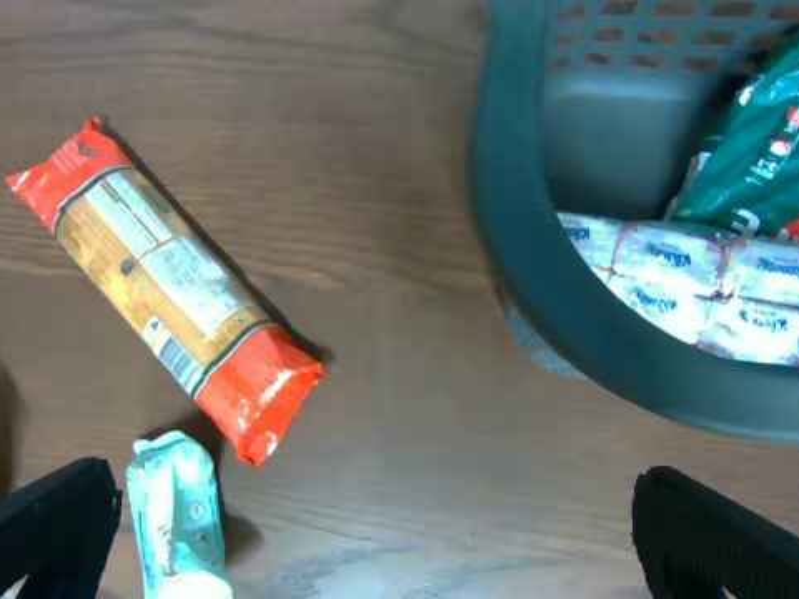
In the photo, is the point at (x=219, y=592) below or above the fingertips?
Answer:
below
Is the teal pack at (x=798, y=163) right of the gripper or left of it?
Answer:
right
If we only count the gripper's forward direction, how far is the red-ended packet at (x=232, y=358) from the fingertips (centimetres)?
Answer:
about 24.7 cm
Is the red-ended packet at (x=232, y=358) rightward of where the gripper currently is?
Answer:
no
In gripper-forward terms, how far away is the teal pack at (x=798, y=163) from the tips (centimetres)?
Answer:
about 23.6 cm
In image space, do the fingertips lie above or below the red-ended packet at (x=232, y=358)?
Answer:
below
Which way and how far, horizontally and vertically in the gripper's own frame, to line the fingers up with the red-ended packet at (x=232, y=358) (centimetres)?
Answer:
left 9.8 cm, down 12.9 cm
